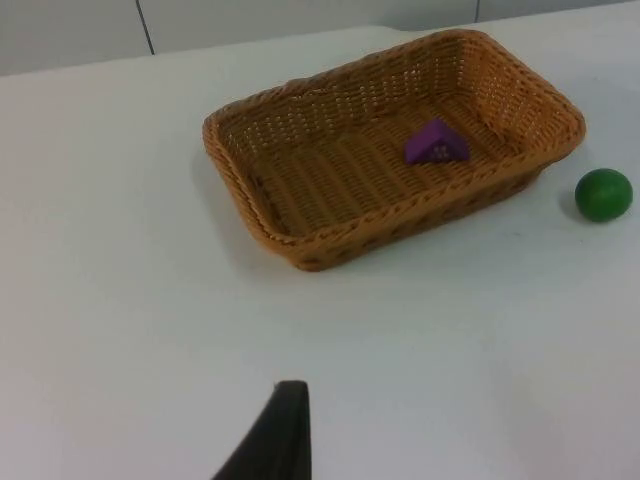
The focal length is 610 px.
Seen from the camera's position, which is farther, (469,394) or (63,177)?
(63,177)

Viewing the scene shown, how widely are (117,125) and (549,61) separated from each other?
0.494 meters

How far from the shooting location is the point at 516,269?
51.3cm

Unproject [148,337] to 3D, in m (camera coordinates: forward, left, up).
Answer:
(0.495, 0.141, -0.069)

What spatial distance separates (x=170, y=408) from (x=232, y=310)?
0.306 feet

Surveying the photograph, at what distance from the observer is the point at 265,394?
1.489 ft

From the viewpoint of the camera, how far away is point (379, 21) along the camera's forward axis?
78.5cm

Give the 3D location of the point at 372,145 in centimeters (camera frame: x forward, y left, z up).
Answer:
(61.8, -4.9, 10.7)

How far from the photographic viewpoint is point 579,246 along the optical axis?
525 millimetres

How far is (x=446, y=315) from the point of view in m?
0.488

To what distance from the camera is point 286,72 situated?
2.404 ft

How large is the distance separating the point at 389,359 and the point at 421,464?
82 mm

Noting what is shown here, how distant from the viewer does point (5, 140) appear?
0.684 meters

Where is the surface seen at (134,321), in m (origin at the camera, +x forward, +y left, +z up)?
(0.507, 0.156, -0.058)

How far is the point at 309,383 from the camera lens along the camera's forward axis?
1.500 feet

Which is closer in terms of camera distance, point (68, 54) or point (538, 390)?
point (538, 390)

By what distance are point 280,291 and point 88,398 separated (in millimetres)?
168

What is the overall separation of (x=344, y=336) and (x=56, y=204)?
0.327m

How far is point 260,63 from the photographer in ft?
2.462

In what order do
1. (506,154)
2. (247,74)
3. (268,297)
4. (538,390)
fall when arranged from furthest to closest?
(247,74), (506,154), (268,297), (538,390)

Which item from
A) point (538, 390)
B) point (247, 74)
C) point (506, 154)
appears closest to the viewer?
point (538, 390)

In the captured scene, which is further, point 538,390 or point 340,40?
point 340,40

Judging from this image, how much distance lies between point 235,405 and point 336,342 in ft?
0.295
